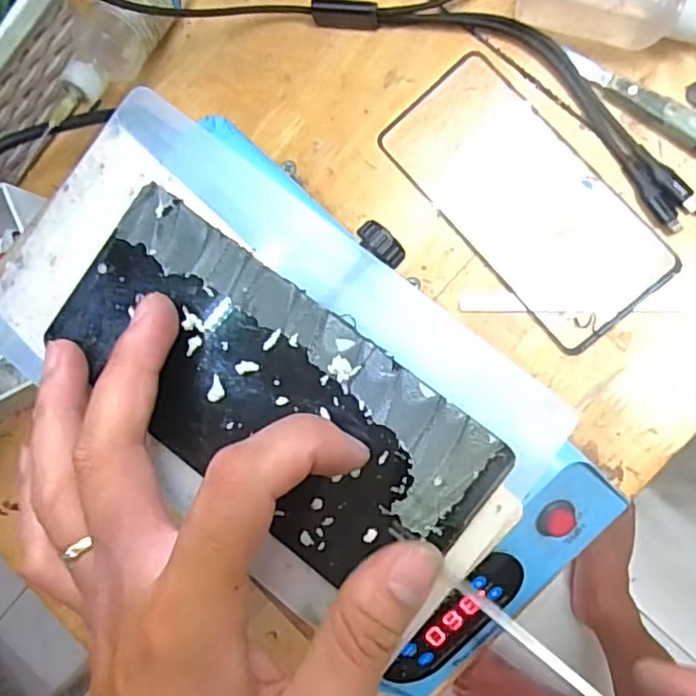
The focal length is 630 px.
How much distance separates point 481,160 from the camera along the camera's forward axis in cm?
32.7

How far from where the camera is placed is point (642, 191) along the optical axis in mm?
309

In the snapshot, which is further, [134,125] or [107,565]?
[134,125]

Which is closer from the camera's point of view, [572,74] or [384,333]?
[384,333]

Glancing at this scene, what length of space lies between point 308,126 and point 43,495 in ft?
0.772

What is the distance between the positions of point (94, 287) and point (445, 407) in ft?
0.413

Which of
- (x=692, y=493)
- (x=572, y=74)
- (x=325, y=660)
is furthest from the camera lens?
(x=692, y=493)

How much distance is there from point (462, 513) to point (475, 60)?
0.800ft

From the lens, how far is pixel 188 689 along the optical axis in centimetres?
16.3

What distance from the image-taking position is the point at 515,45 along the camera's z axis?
1.059ft

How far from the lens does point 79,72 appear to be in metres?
0.306

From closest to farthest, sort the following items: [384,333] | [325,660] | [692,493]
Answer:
[325,660] → [384,333] → [692,493]

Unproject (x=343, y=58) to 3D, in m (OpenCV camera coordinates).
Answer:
(-0.002, -0.156, 0.339)

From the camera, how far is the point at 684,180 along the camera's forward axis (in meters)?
0.307

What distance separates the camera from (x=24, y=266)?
0.732 feet

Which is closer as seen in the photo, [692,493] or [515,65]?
[515,65]

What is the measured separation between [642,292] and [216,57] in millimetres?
260

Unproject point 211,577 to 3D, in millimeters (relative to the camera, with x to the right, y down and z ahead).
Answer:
(-36, 60, 164)

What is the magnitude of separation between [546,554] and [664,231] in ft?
0.545

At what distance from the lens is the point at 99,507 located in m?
0.185

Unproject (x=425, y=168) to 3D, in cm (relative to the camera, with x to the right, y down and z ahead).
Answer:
(4.1, -9.5, 33.2)

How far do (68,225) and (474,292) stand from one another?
0.644 feet

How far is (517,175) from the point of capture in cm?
32.5
